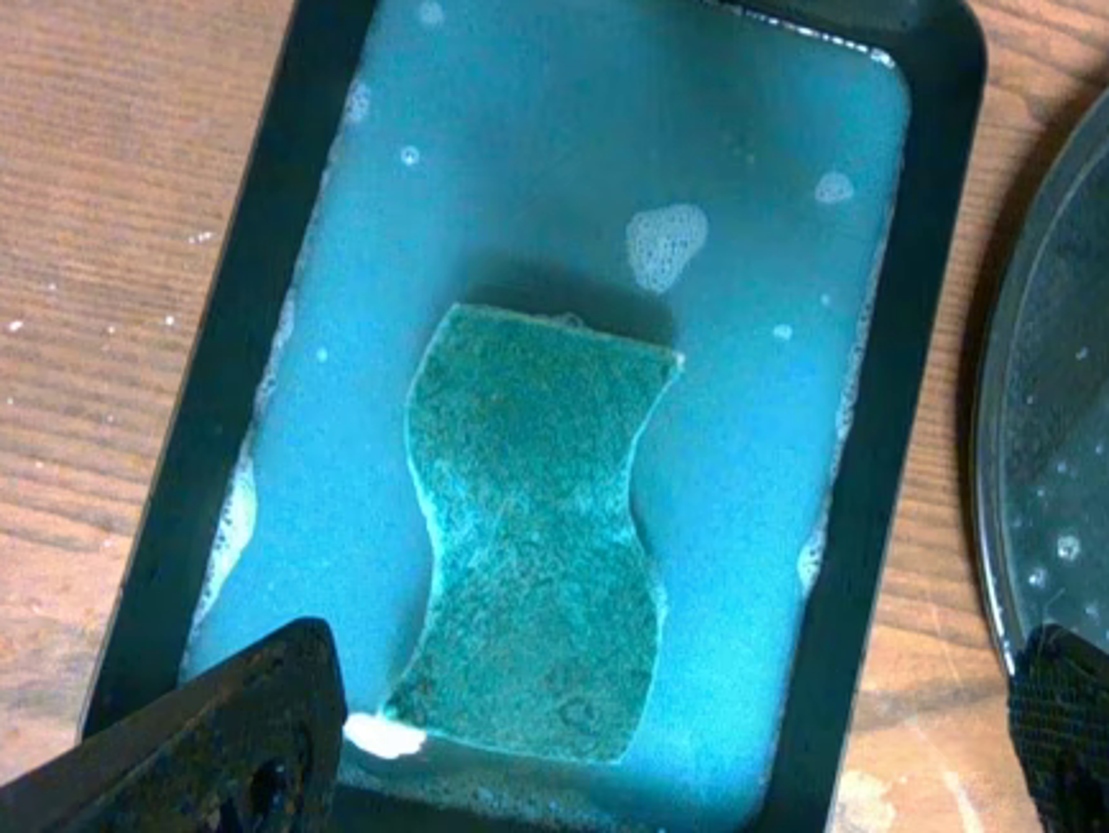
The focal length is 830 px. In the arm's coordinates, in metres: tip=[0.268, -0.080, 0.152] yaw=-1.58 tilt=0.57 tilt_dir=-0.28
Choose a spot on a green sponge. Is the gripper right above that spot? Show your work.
Green sponge: pixel (535, 514)
Where the gripper would land: (588, 534)
Gap right in the image ≈ -0.015 m
Gap up in the image ≈ 0.005 m
Image right, in the arm's axes = (cos(yaw), sin(yaw)) = (cos(-1.58), sin(-1.58)) = (-0.009, -1.000)
Image up, in the arm's axes = (-sin(yaw), cos(yaw)) = (1.000, -0.009)
Move = gap right × image right + gap up × image up = -0.015 × (-0.009, -1.000) + 0.005 × (1.000, -0.009) = (0.005, 0.015) m
New position = tip + move = (0.268, -0.080) + (0.005, 0.015) = (0.273, -0.065) m
Distance to move = √(0.005² + 0.015²) = 0.016 m
Lined up (within 0.02 m)? 0.016 < 0.02, so yes
